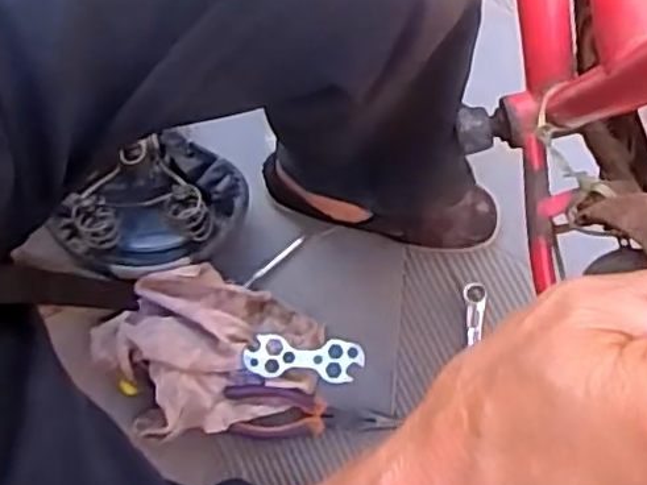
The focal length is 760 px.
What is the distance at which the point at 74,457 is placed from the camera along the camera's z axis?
1.216 feet

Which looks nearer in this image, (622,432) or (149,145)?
(622,432)

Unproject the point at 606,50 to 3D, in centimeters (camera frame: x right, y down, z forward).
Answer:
(13.4, -9.1, 35.4)

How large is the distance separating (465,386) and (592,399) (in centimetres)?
3.8

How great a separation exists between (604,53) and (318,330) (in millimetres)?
517

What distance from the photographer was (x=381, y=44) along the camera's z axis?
15.91 inches

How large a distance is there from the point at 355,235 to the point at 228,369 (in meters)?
0.20

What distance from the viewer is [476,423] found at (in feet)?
0.66

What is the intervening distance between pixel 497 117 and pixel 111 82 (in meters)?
0.28

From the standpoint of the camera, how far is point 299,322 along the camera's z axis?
0.82 metres

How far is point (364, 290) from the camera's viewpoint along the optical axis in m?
0.83

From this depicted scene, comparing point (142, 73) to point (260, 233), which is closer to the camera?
point (142, 73)

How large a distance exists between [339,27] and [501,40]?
0.60 metres

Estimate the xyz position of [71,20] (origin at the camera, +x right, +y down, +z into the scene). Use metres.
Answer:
(-0.139, -0.123, 0.422)

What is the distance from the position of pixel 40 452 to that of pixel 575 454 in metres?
0.28

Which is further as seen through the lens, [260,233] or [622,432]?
[260,233]

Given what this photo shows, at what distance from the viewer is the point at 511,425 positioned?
0.631ft

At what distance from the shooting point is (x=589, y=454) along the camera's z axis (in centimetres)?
18.0

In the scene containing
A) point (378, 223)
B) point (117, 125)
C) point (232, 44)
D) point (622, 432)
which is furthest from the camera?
point (378, 223)

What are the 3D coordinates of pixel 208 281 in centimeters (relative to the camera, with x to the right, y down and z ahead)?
(-12.0, 4.1, 79.8)

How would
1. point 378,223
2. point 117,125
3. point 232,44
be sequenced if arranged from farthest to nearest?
point 378,223
point 117,125
point 232,44

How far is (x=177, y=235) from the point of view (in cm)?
81.3

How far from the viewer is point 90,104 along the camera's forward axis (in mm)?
449
